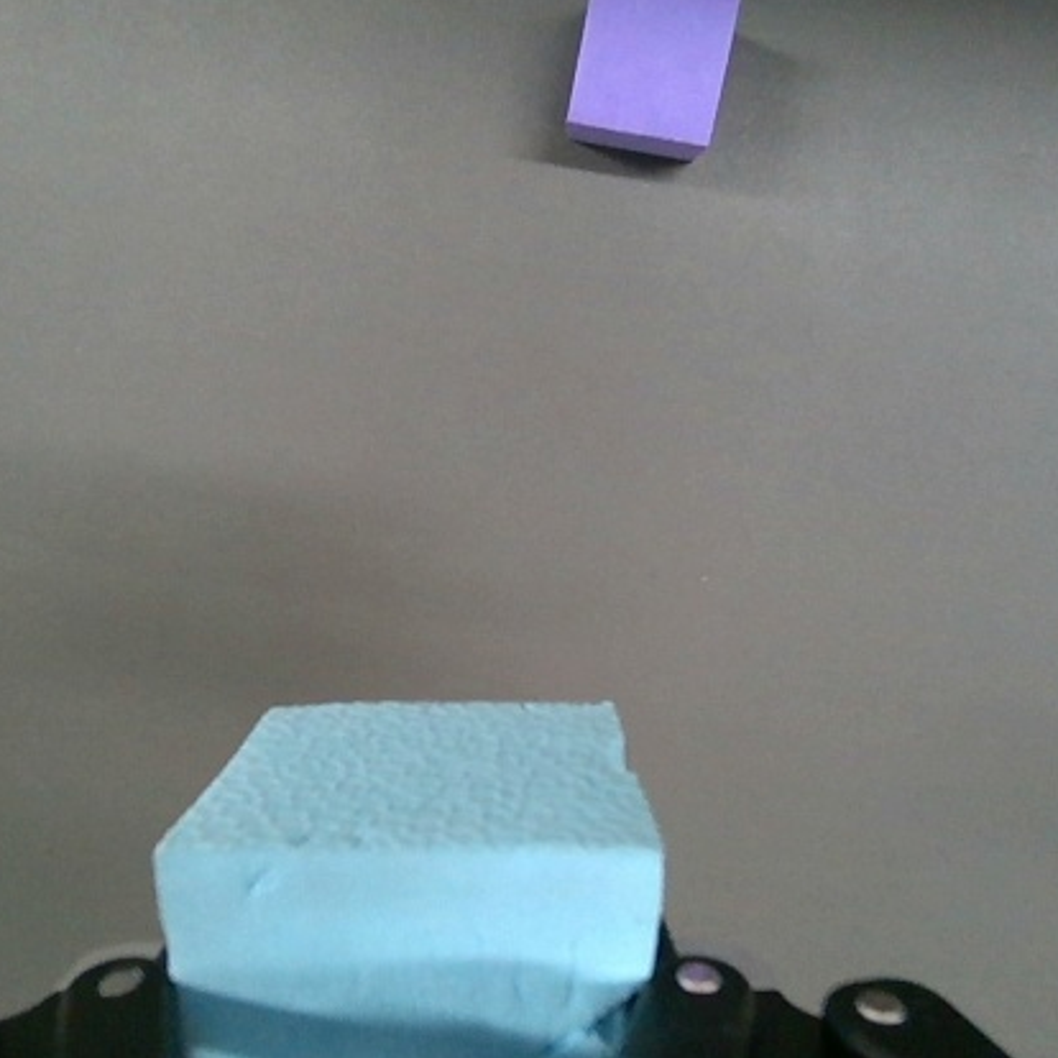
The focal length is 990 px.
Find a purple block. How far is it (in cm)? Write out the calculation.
Pixel: (658, 39)
Endpoints: (582, 52), (722, 78)
Apparent span = √((722 − 582)² + (78 − 52)²) = 142 px
Actual span ≈ 5.9 cm
Depth = focal length × actual span / apparent span = 990 × 5.9 / 142 = 41.1 cm
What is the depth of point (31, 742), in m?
0.58
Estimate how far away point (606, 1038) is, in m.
0.11
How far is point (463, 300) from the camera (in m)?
0.49
